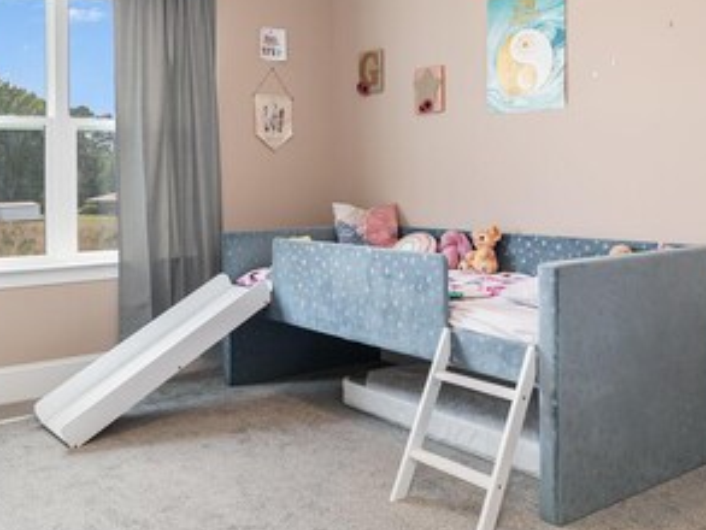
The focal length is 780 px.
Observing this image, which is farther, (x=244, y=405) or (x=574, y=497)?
(x=244, y=405)

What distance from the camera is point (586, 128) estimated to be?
3364mm

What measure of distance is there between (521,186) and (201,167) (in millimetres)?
1613

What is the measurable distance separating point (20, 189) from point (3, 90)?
482 millimetres

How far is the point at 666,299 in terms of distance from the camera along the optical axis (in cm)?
275

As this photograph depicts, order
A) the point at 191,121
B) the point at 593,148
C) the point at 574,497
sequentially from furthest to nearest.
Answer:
the point at 191,121, the point at 593,148, the point at 574,497

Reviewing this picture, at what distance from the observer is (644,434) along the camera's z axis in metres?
2.71

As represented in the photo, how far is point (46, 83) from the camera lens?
3655 millimetres

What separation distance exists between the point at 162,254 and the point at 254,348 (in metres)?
0.66

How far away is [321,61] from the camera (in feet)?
15.1

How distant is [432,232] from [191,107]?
141 centimetres

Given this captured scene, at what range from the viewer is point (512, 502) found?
2643 mm

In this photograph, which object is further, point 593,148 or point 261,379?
point 261,379

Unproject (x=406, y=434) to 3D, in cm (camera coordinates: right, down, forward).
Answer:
(20, 66, 325)

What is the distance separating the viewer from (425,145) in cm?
411

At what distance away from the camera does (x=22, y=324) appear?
3.59 m

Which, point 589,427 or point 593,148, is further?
point 593,148

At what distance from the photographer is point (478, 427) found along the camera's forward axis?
2976 millimetres

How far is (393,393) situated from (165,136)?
1705 mm

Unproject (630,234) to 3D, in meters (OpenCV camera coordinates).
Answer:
(1.10, -0.14, 3.27)

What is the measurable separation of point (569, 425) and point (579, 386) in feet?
0.38

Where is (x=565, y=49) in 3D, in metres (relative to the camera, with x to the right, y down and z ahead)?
(0.91, -0.94, 3.41)

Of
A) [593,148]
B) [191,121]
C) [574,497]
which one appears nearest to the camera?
[574,497]
